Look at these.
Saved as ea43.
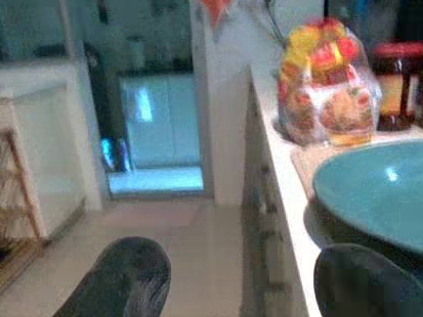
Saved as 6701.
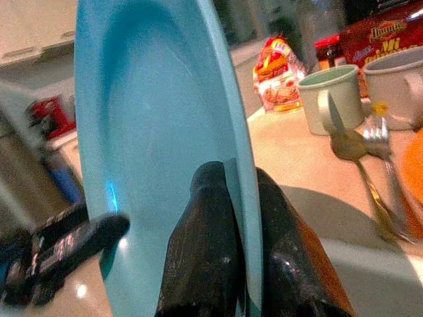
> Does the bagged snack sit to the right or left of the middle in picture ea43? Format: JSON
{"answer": "right"}
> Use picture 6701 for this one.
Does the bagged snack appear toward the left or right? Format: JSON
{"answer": "right"}
